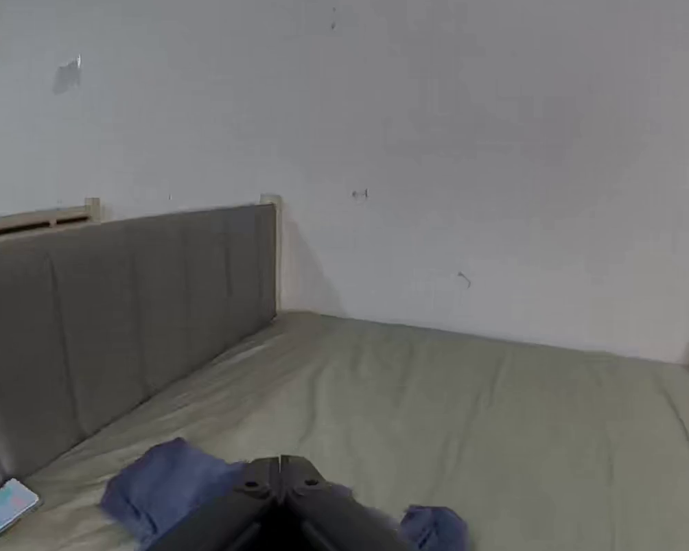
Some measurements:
<question>Say whether pixel [68, 1] is located less than 3000 millimeters from the camera that shot this.</question>
<answer>yes</answer>
<question>Is pixel [205, 417] further away from the camera than pixel [386, 192]?</question>
<answer>no</answer>
<question>Camera-to-pixel [238, 441] range?</question>
<answer>Looking through the camera, pixel [238, 441] is about 581 millimeters away.</answer>
